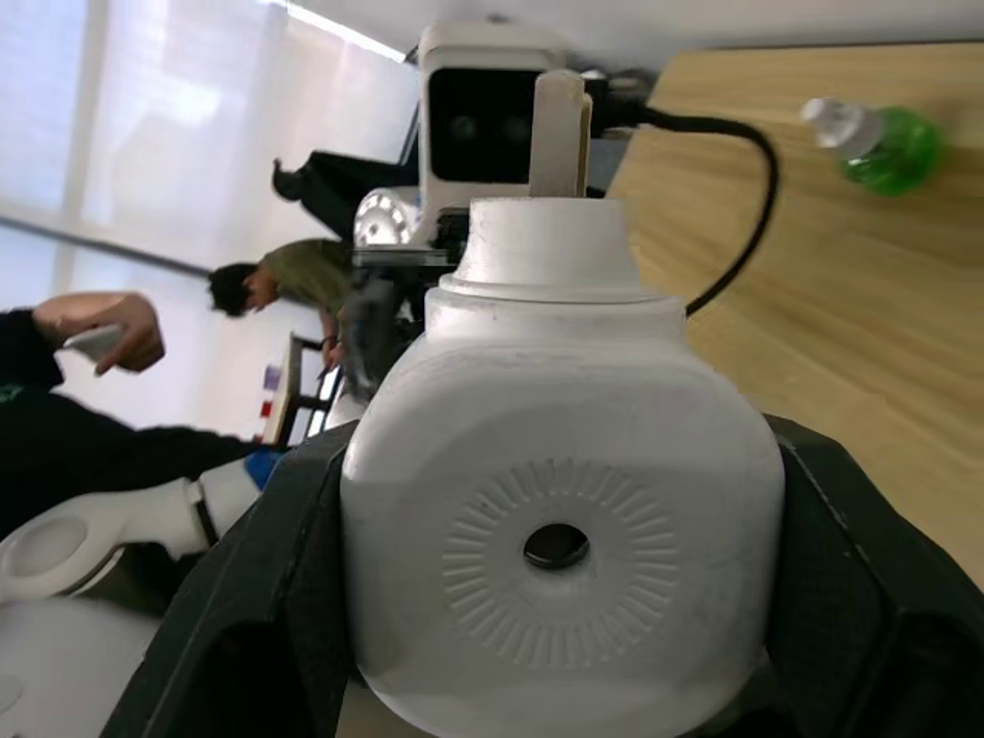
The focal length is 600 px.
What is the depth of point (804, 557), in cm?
7.2
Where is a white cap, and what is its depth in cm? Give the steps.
Pixel: (849, 129)
Opposite edges: (804, 120), (880, 139)
Span in the image = sqrt((880 - 804)^2 + (139 - 120)^2) = 78 px
True span ≈ 4.2 cm
Depth = focal length * true span / span in the image = 600 * 4.2 / 78 = 32.3 cm
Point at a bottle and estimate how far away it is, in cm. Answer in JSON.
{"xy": [886, 146], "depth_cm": 33.2}
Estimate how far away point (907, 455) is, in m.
0.355
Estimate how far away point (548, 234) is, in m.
0.077
